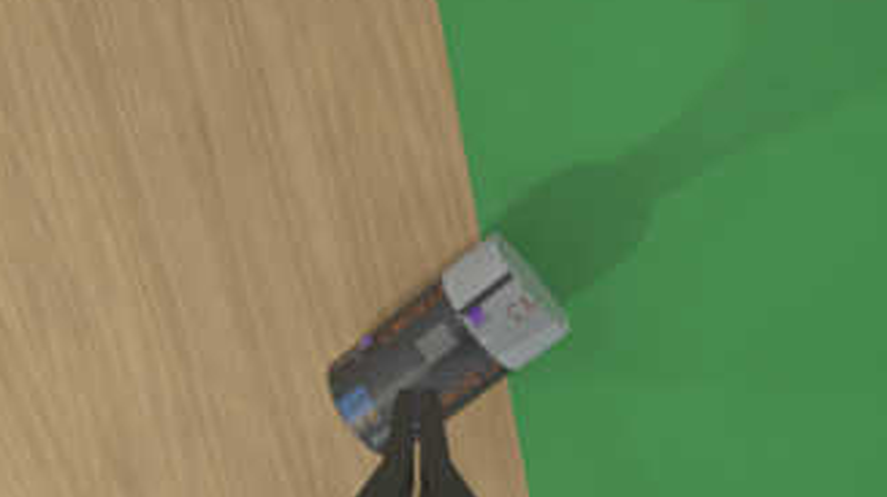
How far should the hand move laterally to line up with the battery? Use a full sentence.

To be in line with the battery, the fingertips should slide 0.8 cm to the right.

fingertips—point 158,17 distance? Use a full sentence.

From the fingertips, the distance to point 158,17 comes to 12.5 cm.

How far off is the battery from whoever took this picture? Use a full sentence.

The scene depth at the battery is 17.9 cm.

